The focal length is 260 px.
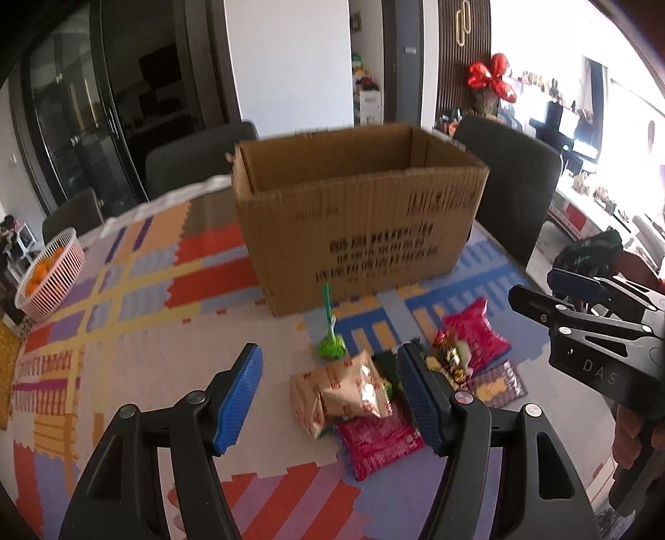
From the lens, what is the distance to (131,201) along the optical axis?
1244 mm

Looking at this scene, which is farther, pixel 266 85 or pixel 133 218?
pixel 266 85

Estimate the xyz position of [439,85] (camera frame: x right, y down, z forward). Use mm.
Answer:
(1025, -1835, 1687)

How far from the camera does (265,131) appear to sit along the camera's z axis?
1.14 meters

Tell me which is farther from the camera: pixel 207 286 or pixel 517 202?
pixel 517 202

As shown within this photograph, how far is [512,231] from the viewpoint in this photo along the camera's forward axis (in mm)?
578

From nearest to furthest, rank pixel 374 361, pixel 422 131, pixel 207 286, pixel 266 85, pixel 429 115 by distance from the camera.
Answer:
pixel 374 361 → pixel 422 131 → pixel 207 286 → pixel 266 85 → pixel 429 115

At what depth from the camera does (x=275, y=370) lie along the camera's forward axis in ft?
0.78

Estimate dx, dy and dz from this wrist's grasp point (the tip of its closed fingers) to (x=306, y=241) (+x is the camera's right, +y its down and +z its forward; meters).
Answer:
(-0.019, -0.068, 0.074)

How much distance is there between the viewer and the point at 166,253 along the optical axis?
37.5cm

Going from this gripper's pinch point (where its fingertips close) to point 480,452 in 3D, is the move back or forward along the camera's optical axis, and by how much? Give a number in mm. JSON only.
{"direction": "back", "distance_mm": 83}

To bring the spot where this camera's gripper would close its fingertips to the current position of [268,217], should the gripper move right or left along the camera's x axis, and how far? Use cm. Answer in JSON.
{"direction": "left", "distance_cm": 4.4}

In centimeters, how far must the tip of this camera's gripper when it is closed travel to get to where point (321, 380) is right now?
7.4

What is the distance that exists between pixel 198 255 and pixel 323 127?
117.6 cm

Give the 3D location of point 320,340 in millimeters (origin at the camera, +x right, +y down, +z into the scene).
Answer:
(-9, 59, 257)

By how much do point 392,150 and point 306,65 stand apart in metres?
1.11

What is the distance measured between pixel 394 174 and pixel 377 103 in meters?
3.58

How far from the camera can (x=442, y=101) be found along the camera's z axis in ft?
5.95

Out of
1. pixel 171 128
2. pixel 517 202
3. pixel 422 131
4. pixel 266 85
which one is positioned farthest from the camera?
pixel 171 128

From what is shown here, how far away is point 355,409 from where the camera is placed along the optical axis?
17.3cm

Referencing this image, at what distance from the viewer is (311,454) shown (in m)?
0.18

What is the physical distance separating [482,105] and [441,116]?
19.36 inches

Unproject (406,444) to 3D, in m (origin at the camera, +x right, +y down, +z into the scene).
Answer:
(0.062, 0.131, 0.170)

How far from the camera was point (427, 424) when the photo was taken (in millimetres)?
72

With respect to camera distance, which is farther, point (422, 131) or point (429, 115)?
point (429, 115)

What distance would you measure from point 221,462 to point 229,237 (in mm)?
323

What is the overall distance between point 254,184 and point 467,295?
29.7cm
